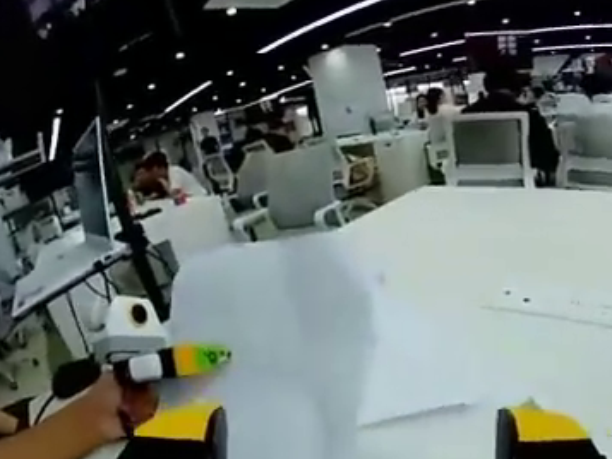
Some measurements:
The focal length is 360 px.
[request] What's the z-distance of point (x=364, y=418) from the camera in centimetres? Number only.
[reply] 30.1
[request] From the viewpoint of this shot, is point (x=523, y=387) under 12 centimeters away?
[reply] nope
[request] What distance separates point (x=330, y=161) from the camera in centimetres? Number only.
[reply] 213.2
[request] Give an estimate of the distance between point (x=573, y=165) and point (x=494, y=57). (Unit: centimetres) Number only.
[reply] 113.7
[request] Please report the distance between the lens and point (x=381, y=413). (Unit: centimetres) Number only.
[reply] 30.1
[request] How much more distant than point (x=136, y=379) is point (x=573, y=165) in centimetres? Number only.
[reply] 152.3
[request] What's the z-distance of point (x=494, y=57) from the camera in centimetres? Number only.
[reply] 235.7
